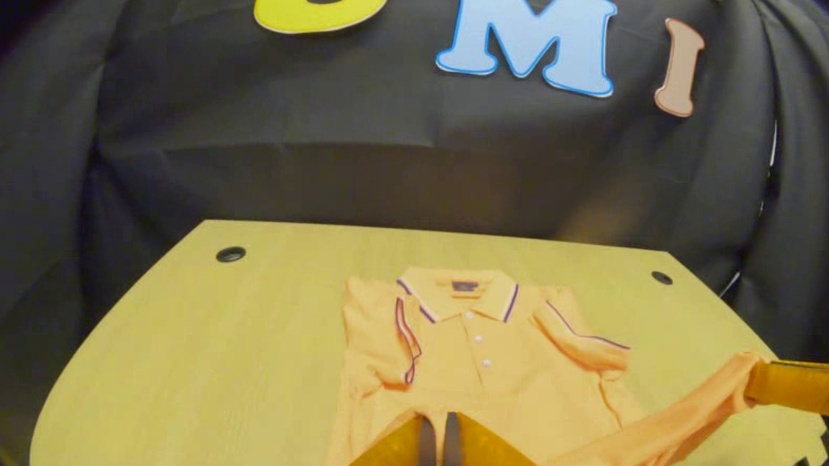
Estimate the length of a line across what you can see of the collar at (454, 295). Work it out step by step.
Physical span ≈ 16.2 cm
Edge pixels: (408, 294), (515, 297)
Span in the image = √((515 − 408)² + (297 − 294)²) = 107 px
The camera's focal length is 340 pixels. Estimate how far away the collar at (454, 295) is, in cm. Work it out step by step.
Depth = focal length × physical span ÷ span in the image = 340 × 16.2 ÷ 107 = 51.5 cm
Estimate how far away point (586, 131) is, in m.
0.608
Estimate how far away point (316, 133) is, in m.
0.600
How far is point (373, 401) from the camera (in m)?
0.320
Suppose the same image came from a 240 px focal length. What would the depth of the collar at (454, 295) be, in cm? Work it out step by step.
Depth = focal length × physical span ÷ span in the image = 240 × 16.2 ÷ 107 = 36.3 cm
